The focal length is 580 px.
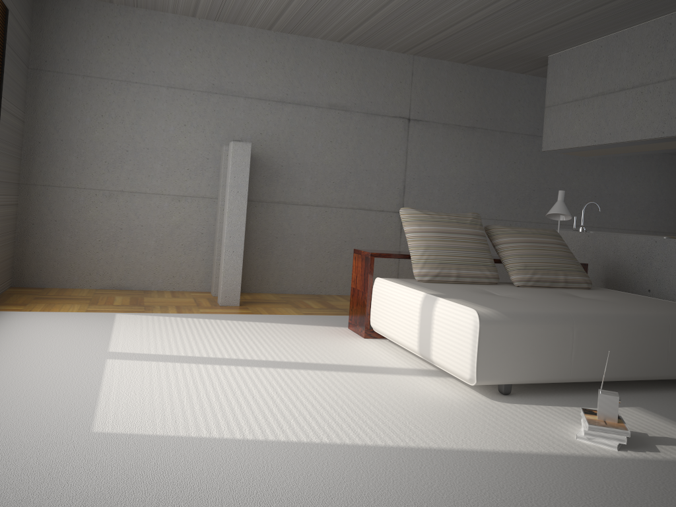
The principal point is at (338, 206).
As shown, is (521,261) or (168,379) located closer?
(168,379)

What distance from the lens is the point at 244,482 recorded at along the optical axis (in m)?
2.17

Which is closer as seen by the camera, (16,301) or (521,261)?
(521,261)

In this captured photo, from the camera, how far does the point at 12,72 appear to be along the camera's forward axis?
547cm

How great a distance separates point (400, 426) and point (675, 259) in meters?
3.73

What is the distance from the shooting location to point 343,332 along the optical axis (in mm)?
5040

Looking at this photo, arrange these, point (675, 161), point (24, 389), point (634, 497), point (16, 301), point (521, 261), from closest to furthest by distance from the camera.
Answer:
point (634, 497)
point (24, 389)
point (521, 261)
point (16, 301)
point (675, 161)

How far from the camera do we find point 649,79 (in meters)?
5.72

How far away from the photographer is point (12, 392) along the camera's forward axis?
295 cm

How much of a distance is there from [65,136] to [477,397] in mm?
5065

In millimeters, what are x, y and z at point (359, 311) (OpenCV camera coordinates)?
(184, 893, 4991)

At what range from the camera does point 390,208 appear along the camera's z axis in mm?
7521

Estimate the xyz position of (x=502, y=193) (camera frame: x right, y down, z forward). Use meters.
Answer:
(2.27, -0.19, 8.06)

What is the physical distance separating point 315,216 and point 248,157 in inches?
59.9

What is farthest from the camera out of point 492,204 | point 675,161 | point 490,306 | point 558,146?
point 675,161

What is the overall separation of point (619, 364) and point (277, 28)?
5.09 meters

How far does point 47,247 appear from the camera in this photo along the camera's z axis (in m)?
6.24

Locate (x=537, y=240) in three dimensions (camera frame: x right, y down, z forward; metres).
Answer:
(1.77, 0.30, 5.16)

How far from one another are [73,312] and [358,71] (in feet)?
14.2

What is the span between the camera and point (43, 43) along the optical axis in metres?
6.20

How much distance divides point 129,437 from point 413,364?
214cm

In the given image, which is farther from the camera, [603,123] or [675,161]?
[675,161]

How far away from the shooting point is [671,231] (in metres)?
9.05
